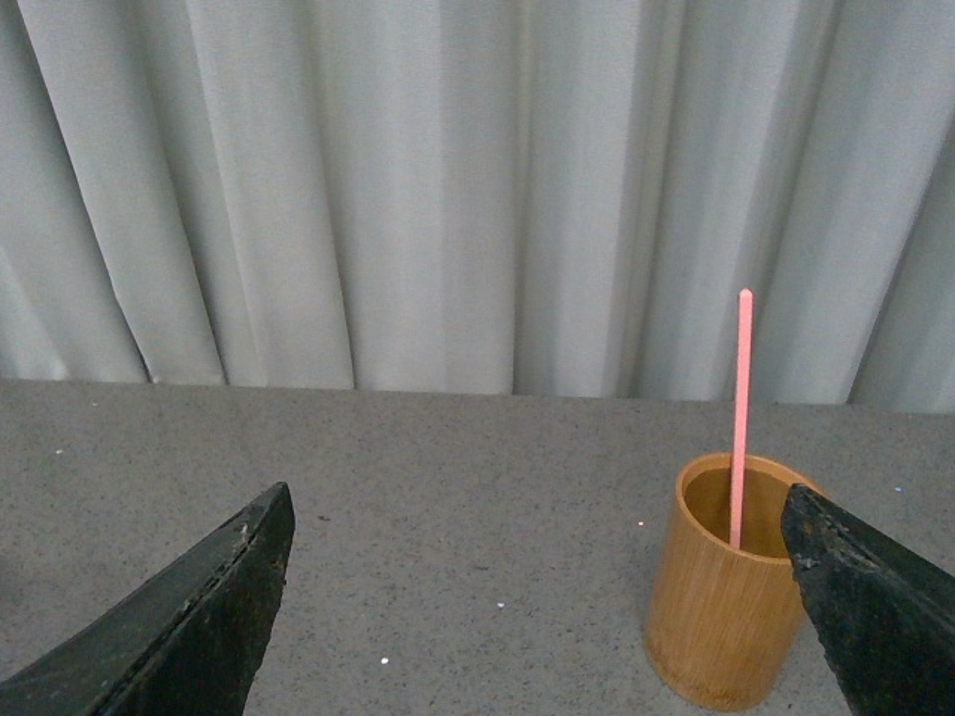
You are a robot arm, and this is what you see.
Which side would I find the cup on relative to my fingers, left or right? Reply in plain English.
From the hand's current position, the cup is to the right.
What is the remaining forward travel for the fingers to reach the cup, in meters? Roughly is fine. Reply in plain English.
For the fingertips to be even with the cup, the arm must advance 0.12 meters.
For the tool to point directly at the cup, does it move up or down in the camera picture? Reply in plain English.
In the wrist camera frame, the gripper points at the cup by going down.
